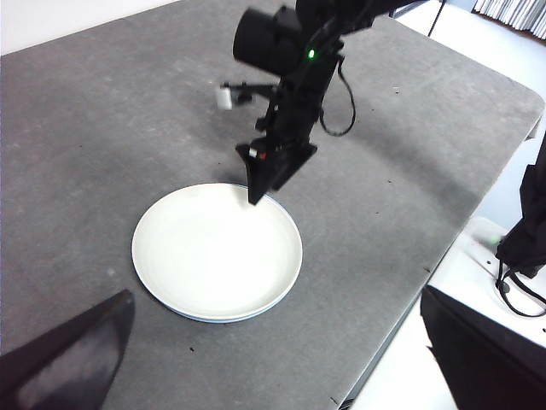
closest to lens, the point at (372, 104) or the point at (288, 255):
The point at (288, 255).
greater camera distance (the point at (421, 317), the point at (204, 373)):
The point at (421, 317).
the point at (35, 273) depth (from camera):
446 millimeters.
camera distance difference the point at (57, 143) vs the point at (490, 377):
488 millimeters.
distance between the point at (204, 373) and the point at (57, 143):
402 millimeters.
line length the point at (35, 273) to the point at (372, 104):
620 millimeters.
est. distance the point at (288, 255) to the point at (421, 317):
181 millimeters.
